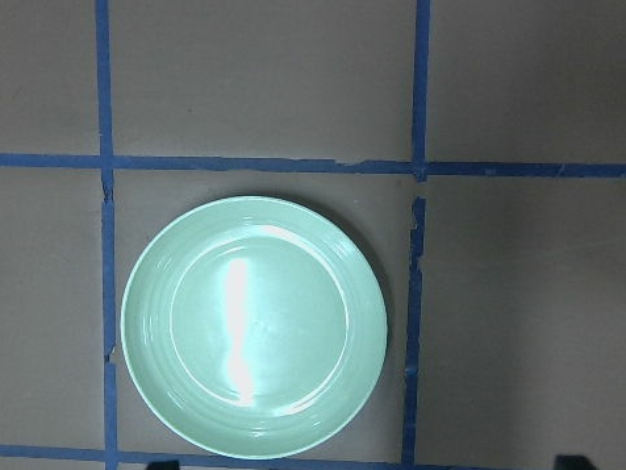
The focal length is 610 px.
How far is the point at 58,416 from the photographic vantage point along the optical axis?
1.656 ft

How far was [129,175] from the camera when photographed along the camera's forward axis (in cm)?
48.1

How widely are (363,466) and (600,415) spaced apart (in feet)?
0.633

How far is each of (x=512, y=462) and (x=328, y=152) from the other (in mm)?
289

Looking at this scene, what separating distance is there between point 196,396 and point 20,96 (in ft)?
0.901

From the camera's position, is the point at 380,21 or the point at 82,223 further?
the point at 82,223

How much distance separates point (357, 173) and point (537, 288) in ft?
0.546

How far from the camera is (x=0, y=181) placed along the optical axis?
1.600 feet

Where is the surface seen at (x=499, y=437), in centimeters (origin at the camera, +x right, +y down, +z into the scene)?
(15.0, 16.3, 48.4)

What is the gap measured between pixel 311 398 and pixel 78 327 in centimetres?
19.8

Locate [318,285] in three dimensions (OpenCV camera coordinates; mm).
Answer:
(5, 39, 475)

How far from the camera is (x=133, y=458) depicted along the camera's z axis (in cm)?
50.4

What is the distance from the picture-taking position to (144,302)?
0.477 metres

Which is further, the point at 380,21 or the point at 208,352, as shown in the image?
the point at 208,352

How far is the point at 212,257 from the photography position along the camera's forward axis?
47.9cm

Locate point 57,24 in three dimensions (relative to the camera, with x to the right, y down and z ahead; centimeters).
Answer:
(-19.6, -16.2, 47.2)

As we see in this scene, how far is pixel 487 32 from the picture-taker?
1.487 feet

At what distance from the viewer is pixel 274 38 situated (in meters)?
0.463

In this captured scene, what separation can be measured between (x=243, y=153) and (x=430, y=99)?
0.148m

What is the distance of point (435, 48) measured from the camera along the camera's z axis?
1.498ft
